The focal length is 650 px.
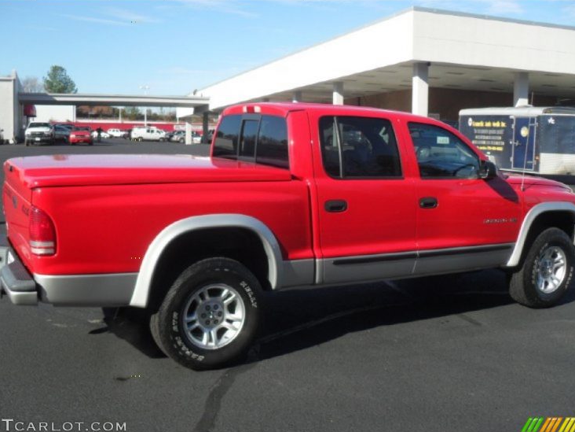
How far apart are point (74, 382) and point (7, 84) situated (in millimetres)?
60203

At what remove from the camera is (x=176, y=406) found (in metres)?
4.18

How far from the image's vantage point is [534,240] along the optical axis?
664 centimetres

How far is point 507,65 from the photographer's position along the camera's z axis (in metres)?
29.7

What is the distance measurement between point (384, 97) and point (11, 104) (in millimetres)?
33517

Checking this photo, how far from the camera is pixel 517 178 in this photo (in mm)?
6545

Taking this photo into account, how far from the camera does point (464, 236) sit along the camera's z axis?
5966mm

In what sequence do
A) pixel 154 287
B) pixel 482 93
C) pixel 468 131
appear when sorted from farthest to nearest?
pixel 482 93
pixel 468 131
pixel 154 287

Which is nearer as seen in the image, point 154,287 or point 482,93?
point 154,287

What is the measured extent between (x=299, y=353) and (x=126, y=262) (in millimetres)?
1628

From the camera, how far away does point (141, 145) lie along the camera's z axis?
198 feet

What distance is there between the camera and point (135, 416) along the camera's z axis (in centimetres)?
401

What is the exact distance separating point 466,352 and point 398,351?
550 millimetres

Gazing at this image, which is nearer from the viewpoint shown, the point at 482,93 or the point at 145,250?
the point at 145,250

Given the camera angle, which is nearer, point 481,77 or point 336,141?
point 336,141

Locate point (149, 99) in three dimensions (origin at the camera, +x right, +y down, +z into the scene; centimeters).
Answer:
(-1519, -1281, 7199)

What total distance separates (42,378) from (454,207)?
12.1ft

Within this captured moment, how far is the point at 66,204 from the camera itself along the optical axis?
4232mm

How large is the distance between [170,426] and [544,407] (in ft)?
7.95

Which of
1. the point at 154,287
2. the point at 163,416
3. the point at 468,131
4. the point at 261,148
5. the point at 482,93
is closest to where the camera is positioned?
the point at 163,416

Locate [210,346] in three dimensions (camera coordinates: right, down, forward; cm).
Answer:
(-57, 96, 479)

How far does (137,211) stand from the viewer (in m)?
4.42

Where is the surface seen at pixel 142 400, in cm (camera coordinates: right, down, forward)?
(-95, 120, 426)
